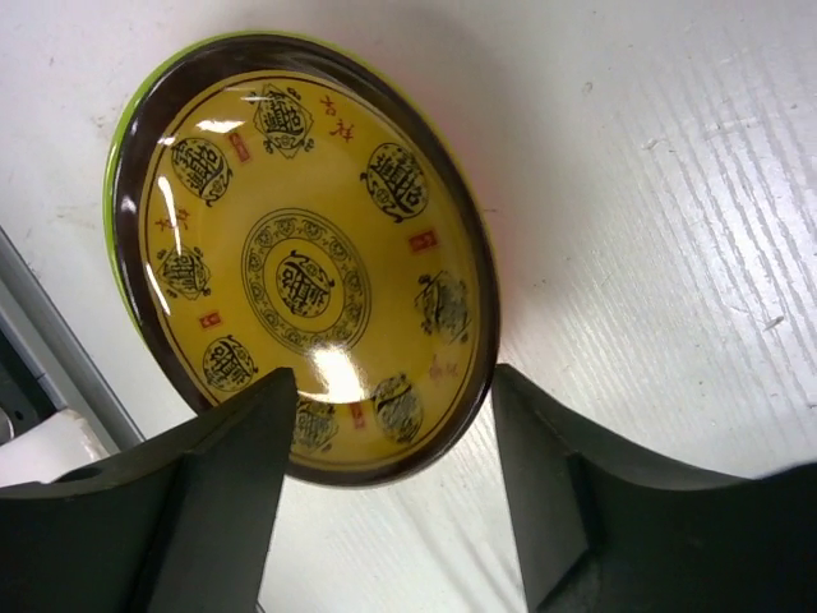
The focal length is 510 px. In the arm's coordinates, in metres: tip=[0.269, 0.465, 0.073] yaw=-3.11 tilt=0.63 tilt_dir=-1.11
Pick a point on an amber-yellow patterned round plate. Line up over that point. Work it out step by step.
Amber-yellow patterned round plate: at (294, 224)
Going straight down, the gripper lands at: (417, 345)
Error right in the picture ≈ -0.045 m
Error up in the picture ≈ 0.039 m
Picture right, in the arm's axes = (cos(yaw), sin(yaw)) = (cos(-3.11), sin(-3.11)) = (-1.000, -0.032)
Picture up, in the arm's axes = (-sin(yaw), cos(yaw)) = (0.032, -1.000)
Move = error right * picture right + error up * picture up = -0.045 * (-1.000, -0.032) + 0.039 * (0.032, -1.000) = (0.046, -0.038) m
Goal = tip + move = (0.269, 0.465) + (0.046, -0.038) = (0.315, 0.427) m
Distance to move = sqrt(0.046^2 + (-0.038)^2) = 0.060 m
Lined up before moving (within 0.02 m)? 0.060 >= 0.02, so no
